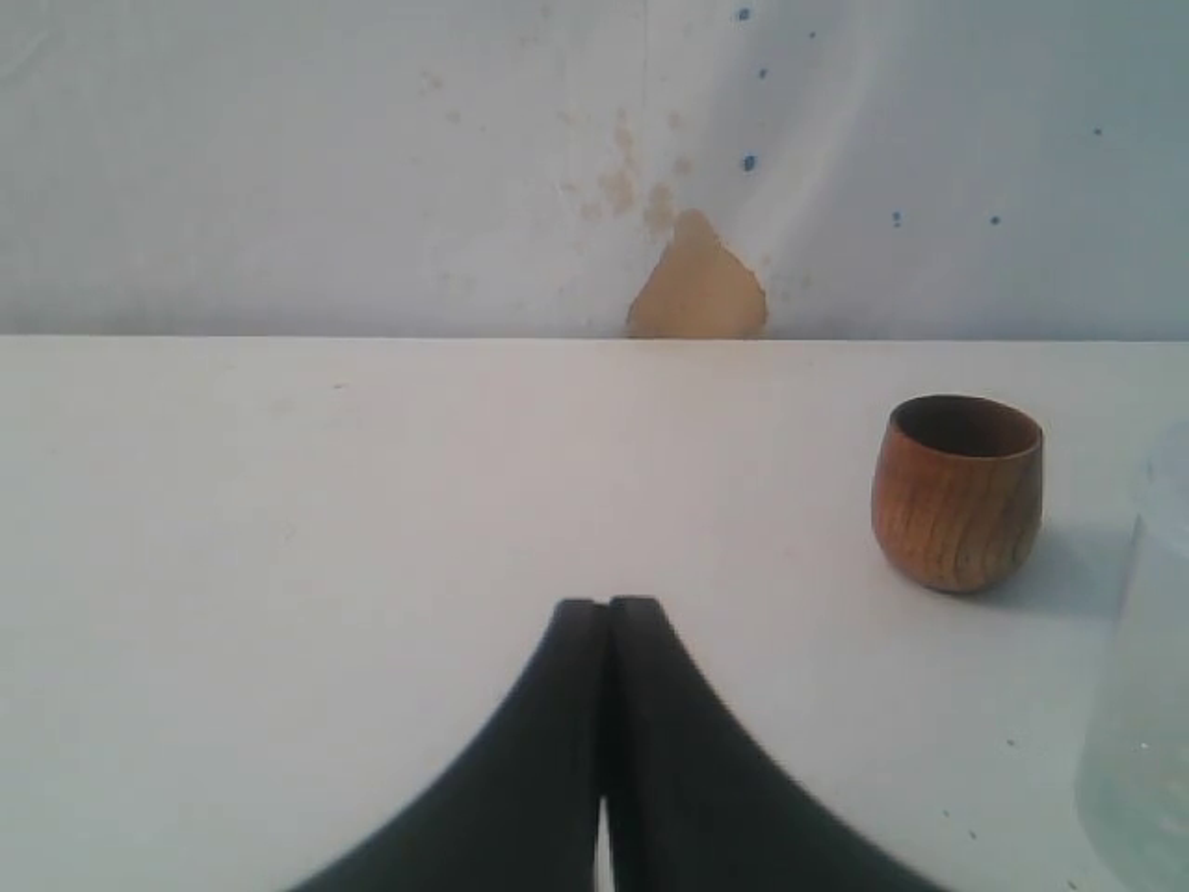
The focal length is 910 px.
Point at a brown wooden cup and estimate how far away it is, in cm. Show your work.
Pixel: (957, 491)
Edge pixels: (952, 593), (962, 397)
Size in pixels = √((962 − 952)² + (593 − 397)²) = 196 px
True size ≈ 8.2 cm
Depth = focal length × true size ÷ size in pixels = 910 × 8.2 ÷ 196 = 38.1 cm
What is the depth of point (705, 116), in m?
0.598
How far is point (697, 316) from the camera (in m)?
0.669
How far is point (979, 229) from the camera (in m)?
0.622
